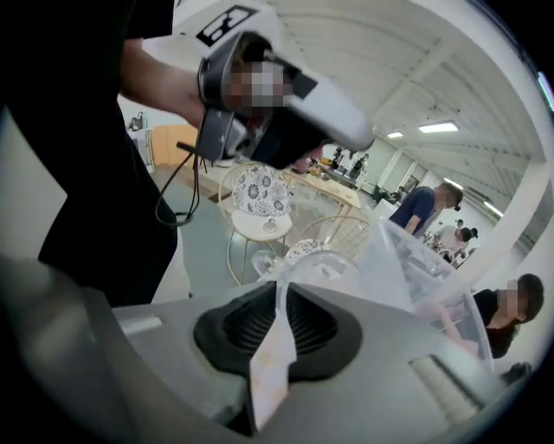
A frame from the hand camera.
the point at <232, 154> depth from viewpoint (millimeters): 123
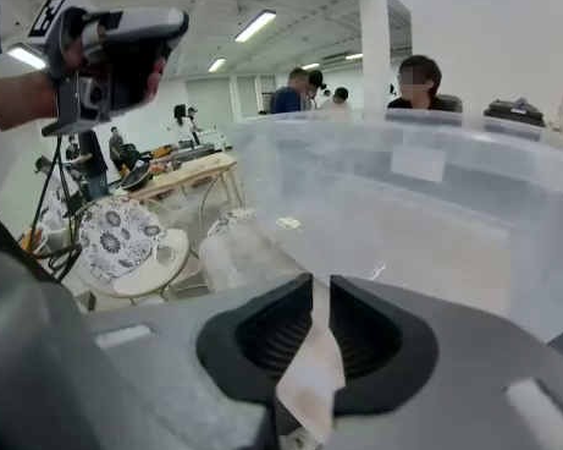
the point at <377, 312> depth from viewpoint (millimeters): 68
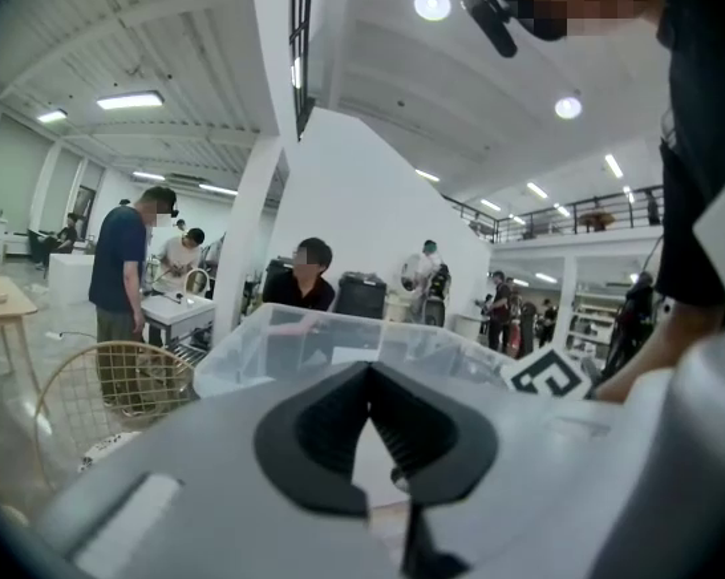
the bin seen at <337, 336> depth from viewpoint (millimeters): 614
